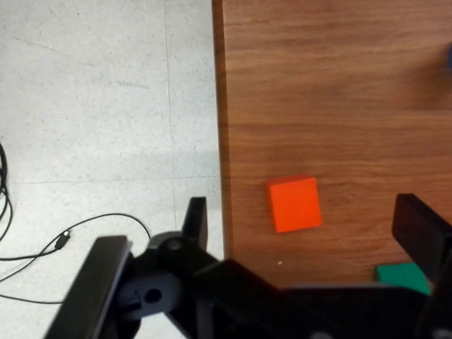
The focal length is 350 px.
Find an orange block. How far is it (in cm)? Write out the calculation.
Location: (292, 189)
Edge pixels: (290, 176), (298, 229)
Size in the image = √((298 - 290)² + (229 - 176)²) = 54 px
Actual size ≈ 3.3 cm
Depth = focal length · actual size / size in the image = 350 · 3.3 / 54 = 21.4 cm
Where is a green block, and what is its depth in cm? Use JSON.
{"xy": [399, 274], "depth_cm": 24.0}
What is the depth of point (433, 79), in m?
0.24
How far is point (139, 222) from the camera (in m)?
0.99
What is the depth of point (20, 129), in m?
0.96
